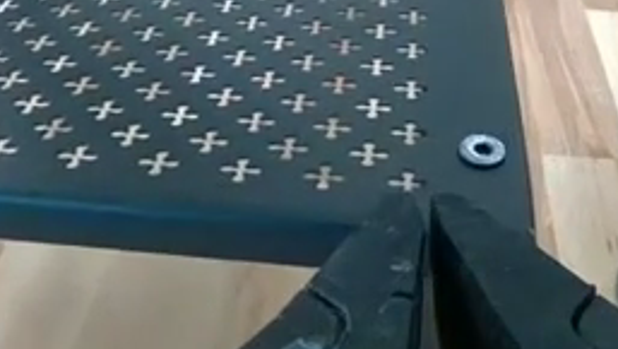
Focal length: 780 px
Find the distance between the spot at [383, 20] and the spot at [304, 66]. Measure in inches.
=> Best guess: 1.2 in.
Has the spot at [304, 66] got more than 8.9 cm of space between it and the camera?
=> Yes.
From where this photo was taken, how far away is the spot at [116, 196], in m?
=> The spot at [116, 196] sits about 0.149 m away.
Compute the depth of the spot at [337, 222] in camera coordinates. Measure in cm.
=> Its depth is about 14.5 cm.
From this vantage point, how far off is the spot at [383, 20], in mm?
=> Looks like 200 mm.
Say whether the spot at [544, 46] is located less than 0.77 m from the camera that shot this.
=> Yes.
